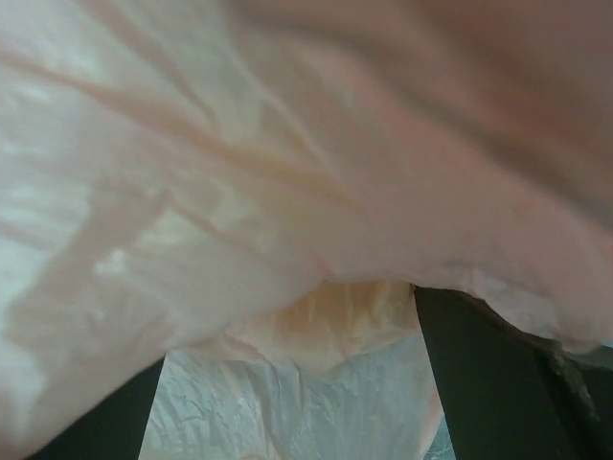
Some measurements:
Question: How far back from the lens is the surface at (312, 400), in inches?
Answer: 7.0 inches

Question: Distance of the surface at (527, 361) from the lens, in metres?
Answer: 0.078 metres

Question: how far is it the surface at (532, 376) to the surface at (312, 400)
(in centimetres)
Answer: 11.8 centimetres

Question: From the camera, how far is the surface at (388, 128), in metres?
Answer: 0.142 metres

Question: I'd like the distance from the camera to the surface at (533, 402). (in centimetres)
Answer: 7.6 centimetres

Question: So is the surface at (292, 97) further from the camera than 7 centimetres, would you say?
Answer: yes

